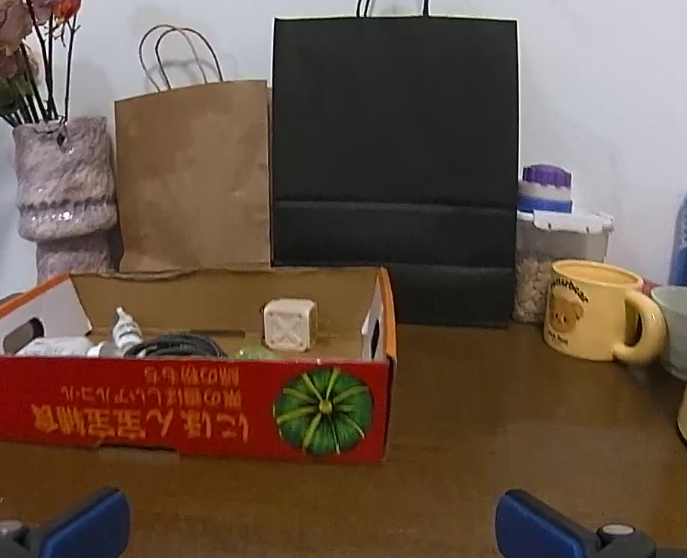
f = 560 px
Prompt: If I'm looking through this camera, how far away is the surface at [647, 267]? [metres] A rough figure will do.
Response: 0.66 metres.

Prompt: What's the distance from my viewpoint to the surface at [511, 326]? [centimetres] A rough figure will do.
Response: The camera is 58 centimetres from the surface at [511, 326].

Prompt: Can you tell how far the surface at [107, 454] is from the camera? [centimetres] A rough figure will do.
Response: Its depth is about 33 centimetres.

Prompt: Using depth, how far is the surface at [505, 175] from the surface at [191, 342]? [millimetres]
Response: ~339 millimetres

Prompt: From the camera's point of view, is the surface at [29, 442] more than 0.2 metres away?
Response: Yes

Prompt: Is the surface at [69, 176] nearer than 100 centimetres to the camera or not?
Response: Yes

